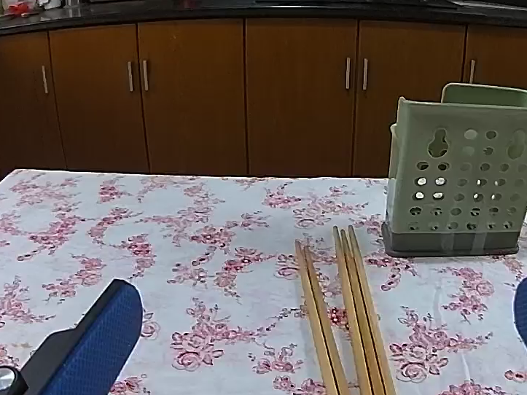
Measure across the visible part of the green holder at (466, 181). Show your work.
True span ≈ 15.5 cm
Edges: (461, 255), (476, 84)
Span in the image = √((476 − 461)² + (255 − 84)²) = 172 px
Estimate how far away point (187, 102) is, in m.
1.506
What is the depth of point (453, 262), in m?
0.380
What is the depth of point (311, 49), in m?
1.468
